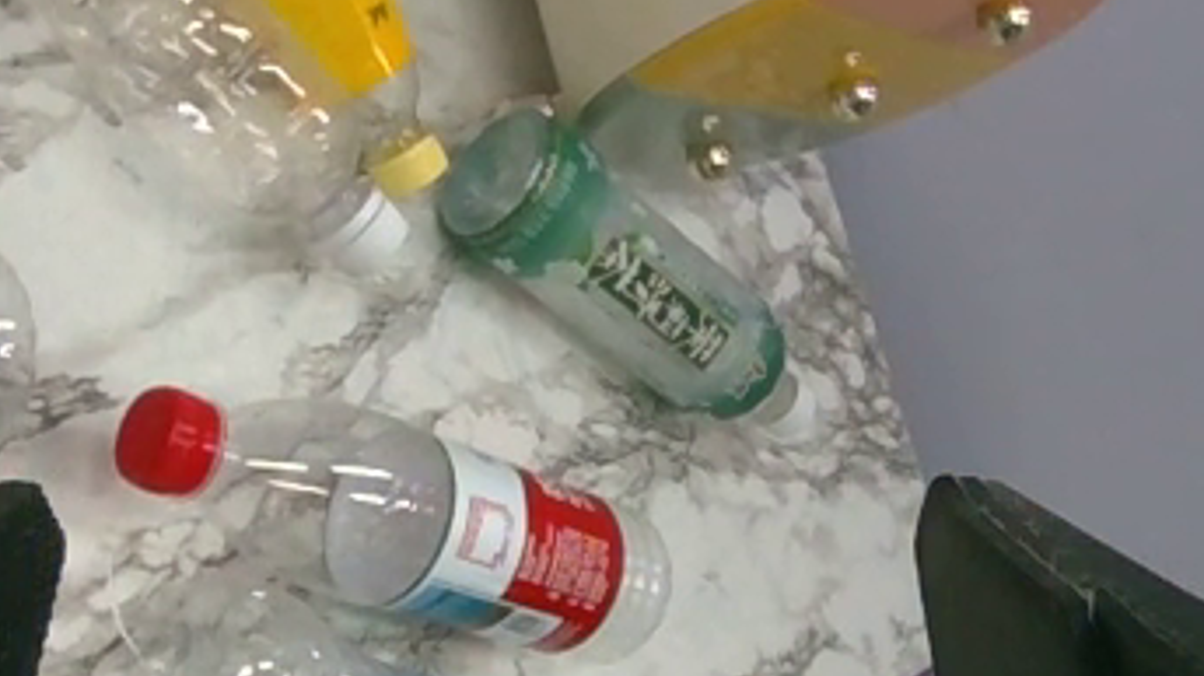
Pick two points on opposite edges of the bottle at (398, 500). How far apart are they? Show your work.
True size ≈ 6.5 cm
Edge pixels: (362, 609), (422, 429)
Size in the image = √((422 − 362)² + (609 − 429)²) = 190 px
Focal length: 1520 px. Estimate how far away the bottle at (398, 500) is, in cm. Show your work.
Distance = focal length × true size / size in the image = 1520 × 6.5 / 190 = 52.0 cm
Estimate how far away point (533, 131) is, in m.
0.620
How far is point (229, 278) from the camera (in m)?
0.543
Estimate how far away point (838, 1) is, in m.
0.585
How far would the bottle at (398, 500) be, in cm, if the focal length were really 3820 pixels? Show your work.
Distance = focal length × true size / size in the image = 3820 × 6.5 / 190 = 130.7 cm
